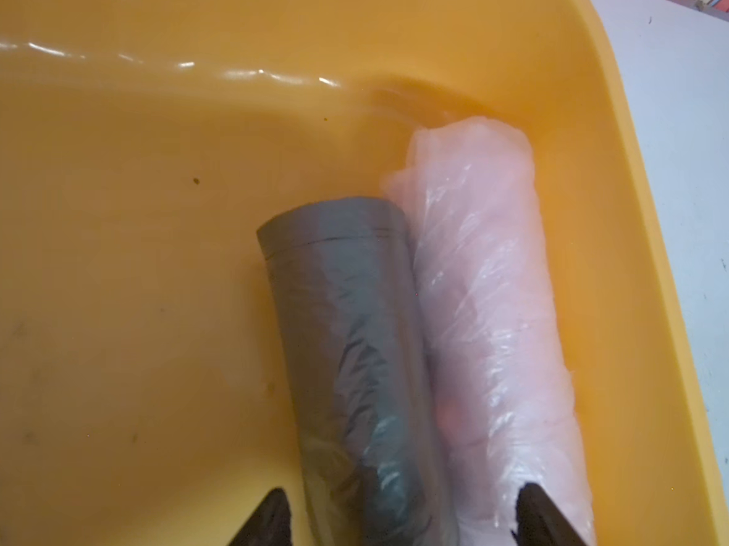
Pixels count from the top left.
Would the centre of the photo get closer to the storage box at (62,234) if the storage box at (62,234) were nudged slightly leftward?
=> no
To slide the pink roll at (486,330) toward the grey roll at (351,363), which way should I push it, left or right, from the camera's view?
=> left
Which way, right or left, should you tell someone standing in front of the camera and facing it to turn so the pink roll at (486,330) is straight ahead?
=> left
